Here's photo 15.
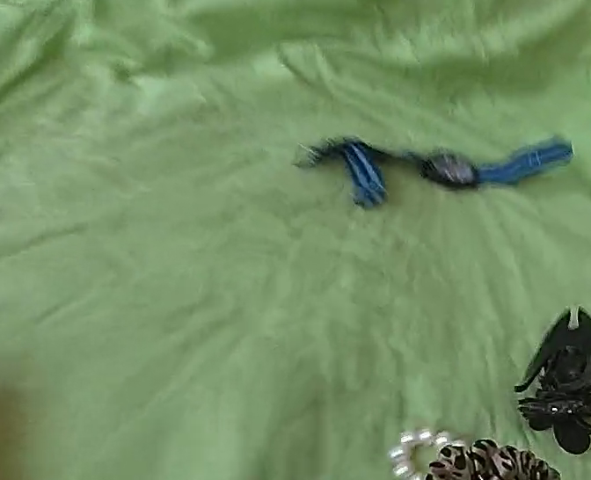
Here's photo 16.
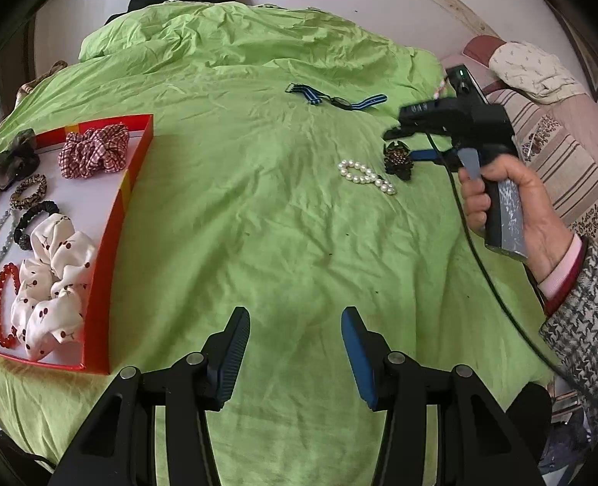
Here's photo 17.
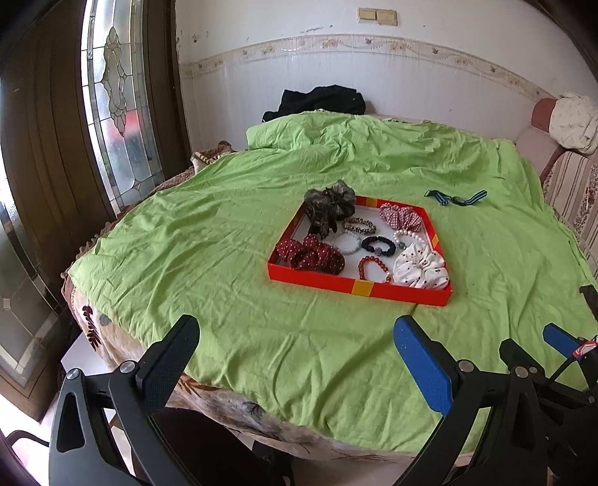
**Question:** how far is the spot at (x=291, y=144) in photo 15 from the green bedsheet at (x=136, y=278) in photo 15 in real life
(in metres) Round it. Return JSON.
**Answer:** {"value_m": 0.16}

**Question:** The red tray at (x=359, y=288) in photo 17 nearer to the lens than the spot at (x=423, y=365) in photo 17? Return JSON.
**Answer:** {"value": false}

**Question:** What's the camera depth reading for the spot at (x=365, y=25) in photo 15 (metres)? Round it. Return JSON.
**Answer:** {"value_m": 0.46}

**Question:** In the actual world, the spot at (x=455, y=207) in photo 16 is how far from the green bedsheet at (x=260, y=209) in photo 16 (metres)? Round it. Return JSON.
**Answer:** {"value_m": 0.30}

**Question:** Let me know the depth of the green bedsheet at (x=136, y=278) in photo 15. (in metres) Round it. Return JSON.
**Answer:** {"value_m": 0.31}

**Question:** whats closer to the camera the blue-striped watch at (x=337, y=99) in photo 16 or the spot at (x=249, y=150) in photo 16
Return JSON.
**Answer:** {"value": "spot at (x=249, y=150) in photo 16"}

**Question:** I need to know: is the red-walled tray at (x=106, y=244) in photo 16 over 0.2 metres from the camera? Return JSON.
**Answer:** {"value": false}

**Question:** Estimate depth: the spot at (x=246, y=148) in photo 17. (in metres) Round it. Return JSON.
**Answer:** {"value_m": 1.15}

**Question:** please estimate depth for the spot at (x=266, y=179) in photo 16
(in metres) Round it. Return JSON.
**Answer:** {"value_m": 0.23}

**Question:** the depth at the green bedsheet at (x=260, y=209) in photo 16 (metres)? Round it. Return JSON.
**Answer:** {"value_m": 0.20}

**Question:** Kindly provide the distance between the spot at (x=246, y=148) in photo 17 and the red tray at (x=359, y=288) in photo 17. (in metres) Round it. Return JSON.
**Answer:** {"value_m": 1.11}

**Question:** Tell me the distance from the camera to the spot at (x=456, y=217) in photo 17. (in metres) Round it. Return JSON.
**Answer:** {"value_m": 0.47}

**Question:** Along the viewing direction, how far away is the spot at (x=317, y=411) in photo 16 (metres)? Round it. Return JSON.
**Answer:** {"value_m": 0.12}

